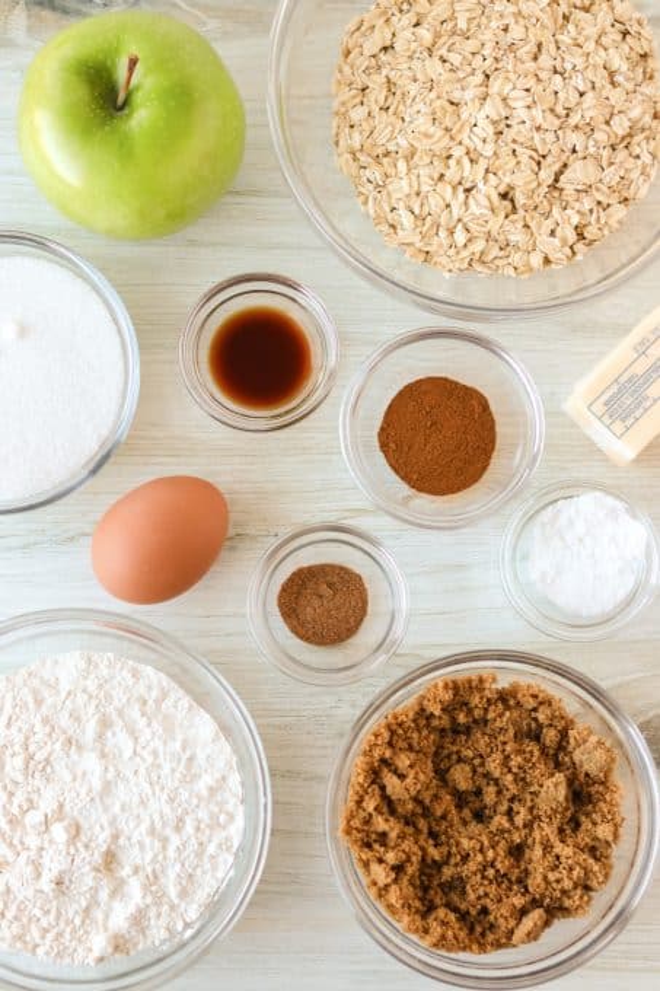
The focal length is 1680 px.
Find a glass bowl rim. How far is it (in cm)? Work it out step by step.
Pixel: (461, 338)
Endpoints: (340, 417), (544, 426)
Size in the image = √((544 - 340)² + (426 - 417)²) = 204 px
Physical size ≈ 7.9 cm
Depth = focal length · physical size / size in the image = 1680 · 7.9 / 204 = 65.1 cm
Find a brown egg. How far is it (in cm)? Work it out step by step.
Pixel: (159, 538)
Endpoints: (101, 583), (220, 491)
Size in the image = √((220 - 101)² + (583 - 491)²) = 150 px
Physical size ≈ 5.6 cm
Depth = focal length · physical size / size in the image = 1680 · 5.6 / 150 = 62.7 cm
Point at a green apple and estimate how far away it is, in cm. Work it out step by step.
Pixel: (130, 124)
Endpoints: (51, 40), (209, 206)
Size in the image = √((209 - 51)² + (206 - 40)²) = 229 px
Physical size ≈ 8.1 cm
Depth = focal length · physical size / size in the image = 1680 · 8.1 / 229 = 59.4 cm
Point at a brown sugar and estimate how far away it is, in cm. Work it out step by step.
Pixel: (481, 815)
Endpoints: (370, 891), (598, 736)
Size in the image = √((598 - 370)² + (891 - 736)²) = 276 px
Physical size ≈ 10.0 cm
Depth = focal length · physical size / size in the image = 1680 · 10.0 / 276 = 60.9 cm
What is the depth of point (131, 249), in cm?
64.9
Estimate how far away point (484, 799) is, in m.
0.61
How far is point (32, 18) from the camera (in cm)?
64.4
